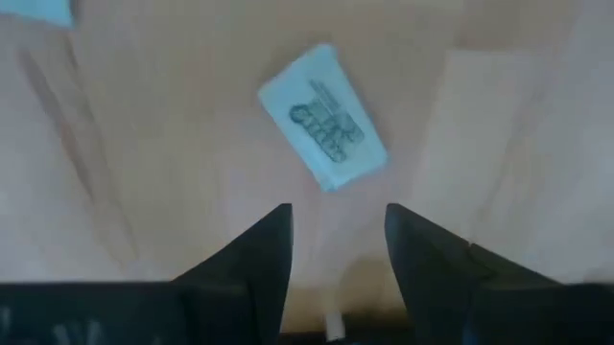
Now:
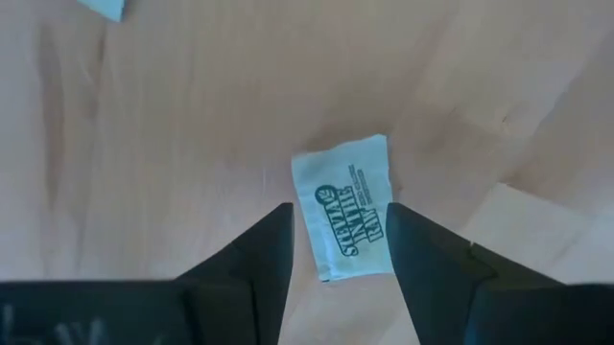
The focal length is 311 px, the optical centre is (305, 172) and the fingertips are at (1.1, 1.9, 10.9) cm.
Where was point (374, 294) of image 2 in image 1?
[371, 192]
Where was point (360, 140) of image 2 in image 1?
[308, 55]
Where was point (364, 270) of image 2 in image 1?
[357, 170]
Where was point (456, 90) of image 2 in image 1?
out of view
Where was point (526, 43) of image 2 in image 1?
out of view
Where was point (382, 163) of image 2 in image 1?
[335, 69]
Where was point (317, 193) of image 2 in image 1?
[291, 115]
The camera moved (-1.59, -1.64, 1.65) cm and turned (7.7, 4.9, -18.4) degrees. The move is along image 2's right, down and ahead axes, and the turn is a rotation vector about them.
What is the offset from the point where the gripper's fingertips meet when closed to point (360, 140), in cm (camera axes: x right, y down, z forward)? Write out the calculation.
Same point in image 1: (308, 55)
Lens distortion: small
Corrected for the turn = (308, 55) rotated by (-7.7, -4.9, 18.4) degrees = (311, 103)
Disparity in x = 311 - 360 = -49 px
Pixels from centre = 311 - 305 = 6 px
Depth = (focal length * move right - pixels from centre * move ahead) / disparity = (311 * (-1.59) - 6 * 1.65) / (-49) = (-494.49 - 9.9) / (-49) = -504.39 / (-49) = 10.3 cm
Right of the camera = (x - centre x) * depth / focal length = (360 - 305) * 10.3 / 311 = 1.8 cm
Down from the camera = (y - centre y) * depth / focal length = (140 - 172) * 10.3 / 311 = -1.1 cm
Offset = (right, down, depth) - fingertips = (1.8, -1.1, 10.3) - (1.1, 1.9, 10.9) = (0.7, -3.0, -0.6) cm
Would closing now pinch that exact spot? no
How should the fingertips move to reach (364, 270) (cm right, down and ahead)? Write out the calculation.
Same point in image 1: (357, 170)
Lens distortion: small
Corrected for the turn = (357, 170) rotated by (-7.7, -4.9, 18.4) degrees = (322, 224)
Disparity in y = 224 - 270 = -46 px
Pixels from centre = 224 - 172 = 52 px
Depth = (focal length * move down - pixels from centre * move ahead) / disparity = (311 * (-1.64) - 52 * 1.65) / (-46) = (-510.04 - 85.8) / (-46) = -595.84 / (-46) = 13.0 cm
Right of the camera = (x - centre x) * depth / focal length = (364 - 305) * 13.0 / 311 = 2.5 cm
Down from the camera = (y - centre y) * depth / focal length = (270 - 172) * 13.0 / 311 = 4.1 cm
Offset = (right, down, depth) - fingertips = (2.5, 4.1, 13.0) - (1.1, 1.9, 10.9) = (1.4, 2.2, 2.1) cm
Would closing now pinch that exact spot? no
